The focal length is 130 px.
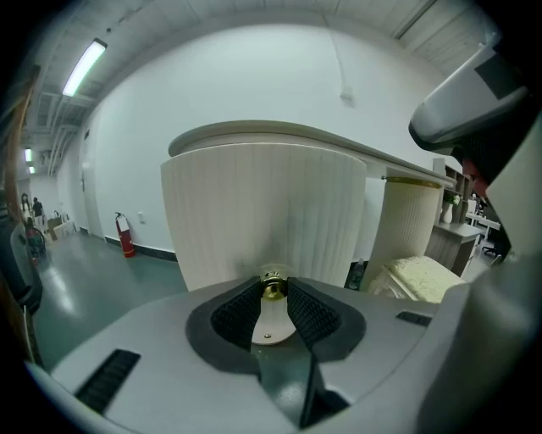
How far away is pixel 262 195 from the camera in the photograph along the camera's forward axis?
105mm

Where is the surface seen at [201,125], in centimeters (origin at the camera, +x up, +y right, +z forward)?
(61.4, -48.5, 69.8)

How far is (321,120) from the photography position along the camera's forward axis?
0.672m

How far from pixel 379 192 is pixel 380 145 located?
0.346m

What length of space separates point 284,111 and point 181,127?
737 millimetres

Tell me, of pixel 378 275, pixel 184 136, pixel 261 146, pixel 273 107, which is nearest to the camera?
pixel 261 146

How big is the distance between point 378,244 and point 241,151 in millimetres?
772

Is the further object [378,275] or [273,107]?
[273,107]

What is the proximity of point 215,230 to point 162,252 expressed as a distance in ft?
4.472

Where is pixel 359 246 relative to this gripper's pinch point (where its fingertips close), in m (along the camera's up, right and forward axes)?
(-0.180, 0.637, 0.725)

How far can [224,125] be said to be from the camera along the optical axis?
15.6 cm

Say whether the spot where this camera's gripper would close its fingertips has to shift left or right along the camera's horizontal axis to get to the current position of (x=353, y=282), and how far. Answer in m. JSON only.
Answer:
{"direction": "right", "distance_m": 0.512}

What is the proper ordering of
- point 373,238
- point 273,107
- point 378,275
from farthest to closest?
point 373,238
point 273,107
point 378,275

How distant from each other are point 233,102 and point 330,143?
0.842 m

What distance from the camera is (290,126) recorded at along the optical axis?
6.63 inches

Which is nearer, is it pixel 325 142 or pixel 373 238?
pixel 325 142

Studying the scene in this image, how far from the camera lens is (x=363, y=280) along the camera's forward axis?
64.2 cm

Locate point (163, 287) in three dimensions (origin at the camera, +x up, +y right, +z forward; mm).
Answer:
(-573, -866, 737)

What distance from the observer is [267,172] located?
10.1cm

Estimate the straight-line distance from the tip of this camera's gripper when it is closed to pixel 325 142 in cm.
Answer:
22.1

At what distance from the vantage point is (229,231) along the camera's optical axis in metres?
0.110

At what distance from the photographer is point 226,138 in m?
0.176

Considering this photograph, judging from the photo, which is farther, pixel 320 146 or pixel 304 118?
pixel 304 118

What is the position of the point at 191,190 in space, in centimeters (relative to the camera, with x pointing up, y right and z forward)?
(2.3, -7.5, 10.6)

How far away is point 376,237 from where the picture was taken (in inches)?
23.01

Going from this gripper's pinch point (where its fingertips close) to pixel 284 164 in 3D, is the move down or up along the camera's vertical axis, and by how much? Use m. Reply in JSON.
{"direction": "up", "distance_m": 0.096}

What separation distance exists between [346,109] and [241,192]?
1015 mm
